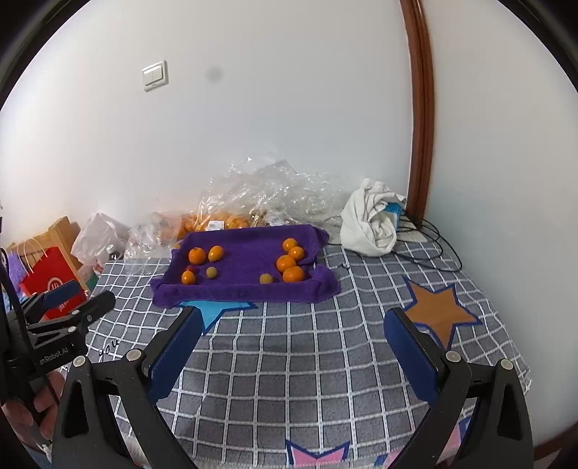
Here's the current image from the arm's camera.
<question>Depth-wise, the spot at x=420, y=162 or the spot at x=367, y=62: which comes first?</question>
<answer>the spot at x=367, y=62</answer>
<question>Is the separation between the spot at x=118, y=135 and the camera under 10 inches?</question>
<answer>no</answer>
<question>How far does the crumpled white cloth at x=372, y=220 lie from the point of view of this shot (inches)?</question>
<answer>about 19.8 inches</answer>
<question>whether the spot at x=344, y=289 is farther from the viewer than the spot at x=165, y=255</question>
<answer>no</answer>
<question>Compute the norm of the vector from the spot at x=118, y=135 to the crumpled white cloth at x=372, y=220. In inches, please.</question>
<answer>about 33.0 inches</answer>
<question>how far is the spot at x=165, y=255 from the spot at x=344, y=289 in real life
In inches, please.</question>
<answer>about 17.9 inches</answer>
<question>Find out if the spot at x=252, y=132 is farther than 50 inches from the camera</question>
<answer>no</answer>
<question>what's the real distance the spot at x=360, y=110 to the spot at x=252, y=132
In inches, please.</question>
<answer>about 12.8 inches</answer>
